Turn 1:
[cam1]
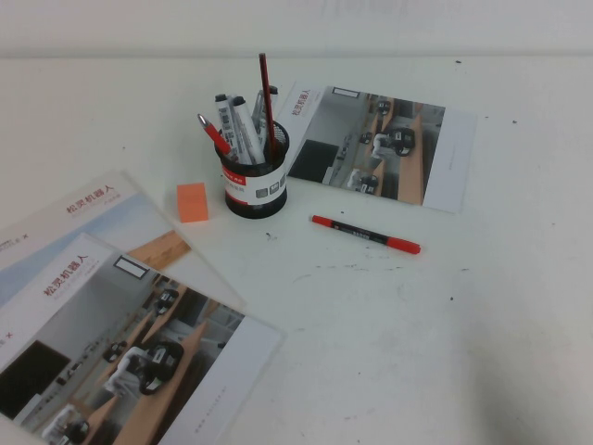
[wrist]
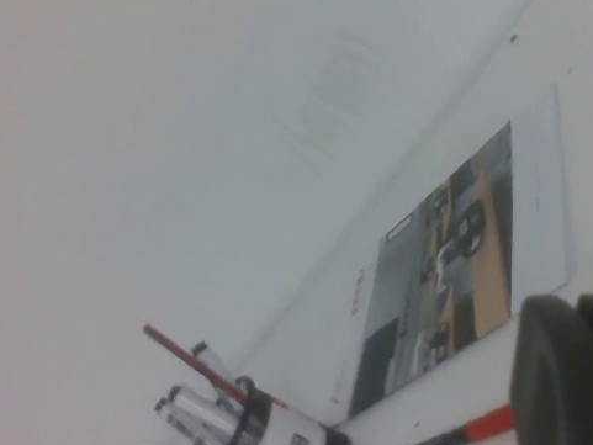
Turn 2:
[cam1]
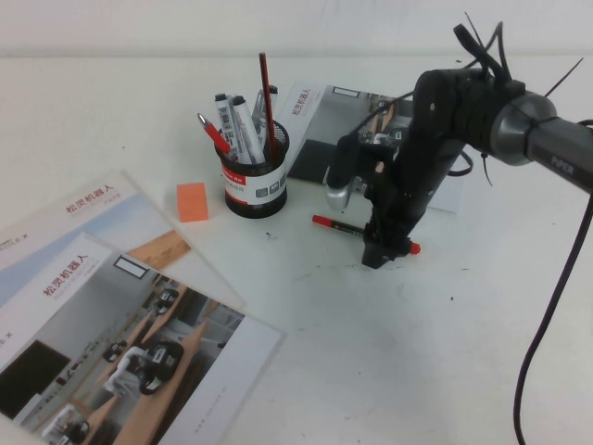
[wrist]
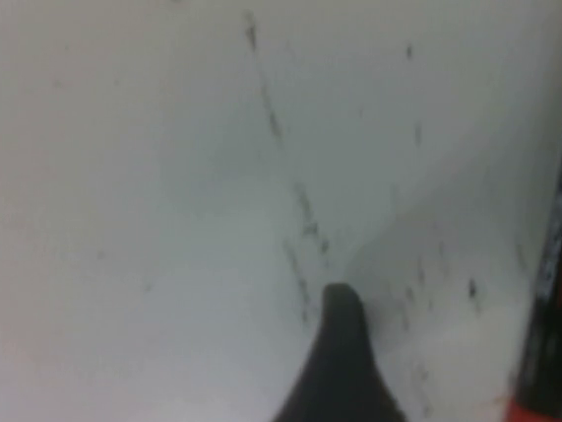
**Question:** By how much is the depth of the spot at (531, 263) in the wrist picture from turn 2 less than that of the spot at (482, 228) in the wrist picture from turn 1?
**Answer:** 41.4 centimetres.

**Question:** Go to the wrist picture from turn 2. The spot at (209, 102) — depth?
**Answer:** 11.0 centimetres.

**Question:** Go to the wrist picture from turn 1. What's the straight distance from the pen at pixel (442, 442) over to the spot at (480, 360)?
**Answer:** 5.3 centimetres.

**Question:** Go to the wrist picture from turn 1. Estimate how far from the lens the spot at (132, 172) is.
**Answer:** 79.9 centimetres.

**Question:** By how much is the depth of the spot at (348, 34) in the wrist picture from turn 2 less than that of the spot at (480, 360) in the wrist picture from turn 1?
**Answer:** 34.5 centimetres.

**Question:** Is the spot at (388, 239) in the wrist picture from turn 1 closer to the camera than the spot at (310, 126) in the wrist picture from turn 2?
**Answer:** No.

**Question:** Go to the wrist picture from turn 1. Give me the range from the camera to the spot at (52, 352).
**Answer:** 91.1 centimetres.

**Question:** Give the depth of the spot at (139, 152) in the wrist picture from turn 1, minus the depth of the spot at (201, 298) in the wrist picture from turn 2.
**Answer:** 67.4 centimetres.

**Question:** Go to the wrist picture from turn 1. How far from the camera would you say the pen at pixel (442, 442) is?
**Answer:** 43.9 centimetres.

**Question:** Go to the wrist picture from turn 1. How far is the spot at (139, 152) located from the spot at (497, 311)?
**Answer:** 45.5 centimetres.

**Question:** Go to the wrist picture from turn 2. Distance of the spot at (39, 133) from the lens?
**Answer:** 11.3 centimetres.

